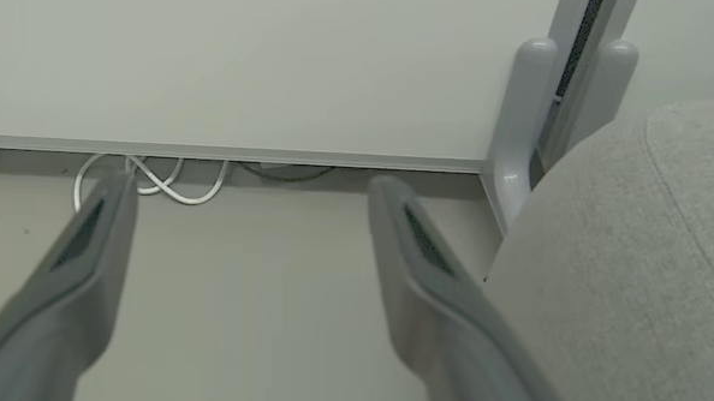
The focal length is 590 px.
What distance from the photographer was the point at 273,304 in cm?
63.0

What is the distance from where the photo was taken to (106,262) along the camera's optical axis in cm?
8.2

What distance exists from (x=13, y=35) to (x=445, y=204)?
1.815ft

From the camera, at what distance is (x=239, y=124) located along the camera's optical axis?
672 mm

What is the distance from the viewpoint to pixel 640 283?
28.6 cm

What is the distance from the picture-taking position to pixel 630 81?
26.21 inches

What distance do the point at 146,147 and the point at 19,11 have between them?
0.210m

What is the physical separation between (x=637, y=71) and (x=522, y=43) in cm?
13.0

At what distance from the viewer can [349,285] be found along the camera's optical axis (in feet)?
2.180

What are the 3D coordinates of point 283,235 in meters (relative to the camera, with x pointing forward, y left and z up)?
(0.707, 0.090, -0.043)

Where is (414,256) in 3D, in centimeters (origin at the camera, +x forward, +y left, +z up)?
(8.8, -0.8, -0.8)

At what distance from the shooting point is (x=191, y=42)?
0.600 meters

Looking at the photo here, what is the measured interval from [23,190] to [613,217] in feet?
2.238

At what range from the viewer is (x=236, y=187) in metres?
0.759

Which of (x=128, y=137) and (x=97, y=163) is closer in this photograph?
(x=128, y=137)

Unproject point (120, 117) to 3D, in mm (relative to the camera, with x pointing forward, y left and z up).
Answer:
(659, 279, 98)

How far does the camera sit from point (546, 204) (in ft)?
1.275

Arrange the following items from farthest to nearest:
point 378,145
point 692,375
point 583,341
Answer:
point 378,145 → point 583,341 → point 692,375

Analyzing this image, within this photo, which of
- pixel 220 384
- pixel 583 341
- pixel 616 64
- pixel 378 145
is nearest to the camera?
pixel 583 341

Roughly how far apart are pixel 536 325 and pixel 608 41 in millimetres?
389

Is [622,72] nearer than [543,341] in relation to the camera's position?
No

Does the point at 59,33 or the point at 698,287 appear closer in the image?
the point at 698,287

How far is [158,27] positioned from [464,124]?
0.356 meters
